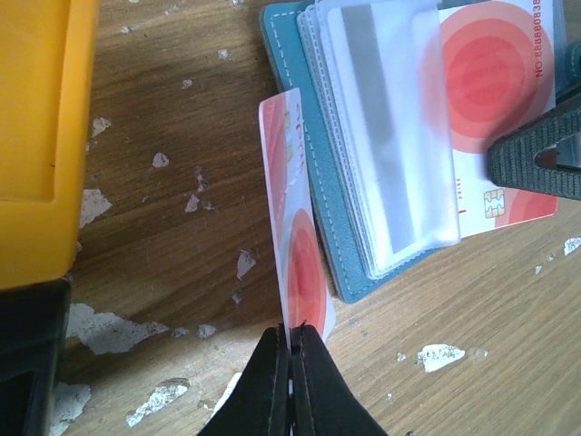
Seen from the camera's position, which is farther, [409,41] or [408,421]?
[408,421]

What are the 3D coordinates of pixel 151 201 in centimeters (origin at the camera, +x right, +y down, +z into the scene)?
(-4.1, -0.6, 10.6)

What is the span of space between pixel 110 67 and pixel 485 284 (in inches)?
7.04

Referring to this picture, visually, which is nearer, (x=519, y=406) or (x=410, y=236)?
(x=410, y=236)

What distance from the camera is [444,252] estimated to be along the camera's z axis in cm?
15.8

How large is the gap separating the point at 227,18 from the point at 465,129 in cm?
9.5

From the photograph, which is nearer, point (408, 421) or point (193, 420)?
point (193, 420)

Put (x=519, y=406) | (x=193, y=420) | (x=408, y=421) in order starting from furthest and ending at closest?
(x=519, y=406)
(x=408, y=421)
(x=193, y=420)

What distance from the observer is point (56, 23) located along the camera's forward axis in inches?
2.51

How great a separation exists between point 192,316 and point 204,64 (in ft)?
0.258

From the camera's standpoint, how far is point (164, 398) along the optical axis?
0.112 metres

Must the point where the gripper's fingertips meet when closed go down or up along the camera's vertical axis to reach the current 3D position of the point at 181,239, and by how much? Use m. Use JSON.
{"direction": "up", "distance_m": 0.029}

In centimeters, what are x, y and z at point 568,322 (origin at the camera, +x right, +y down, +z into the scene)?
(16.4, 5.9, 20.7)

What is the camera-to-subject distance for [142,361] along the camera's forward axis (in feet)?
0.356

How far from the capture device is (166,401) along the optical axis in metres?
0.113

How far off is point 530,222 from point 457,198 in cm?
7.5

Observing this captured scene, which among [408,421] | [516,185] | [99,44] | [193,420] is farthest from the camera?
[408,421]

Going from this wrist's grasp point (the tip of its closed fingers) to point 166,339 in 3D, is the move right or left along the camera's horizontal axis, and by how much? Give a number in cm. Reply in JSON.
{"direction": "left", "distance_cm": 3.9}

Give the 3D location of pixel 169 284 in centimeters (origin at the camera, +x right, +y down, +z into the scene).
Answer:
(-3.7, 1.9, 11.0)

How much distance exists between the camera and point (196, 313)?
114 millimetres

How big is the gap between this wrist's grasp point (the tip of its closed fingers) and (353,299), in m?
0.042

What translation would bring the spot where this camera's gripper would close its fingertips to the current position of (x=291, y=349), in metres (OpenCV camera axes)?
(0.000, -0.005, -0.013)

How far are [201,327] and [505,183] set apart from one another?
12.5 cm

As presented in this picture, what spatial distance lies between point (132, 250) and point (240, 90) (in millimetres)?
60

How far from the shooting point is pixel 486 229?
0.146 metres

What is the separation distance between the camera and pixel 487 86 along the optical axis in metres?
0.133

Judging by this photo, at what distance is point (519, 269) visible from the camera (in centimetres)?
18.3
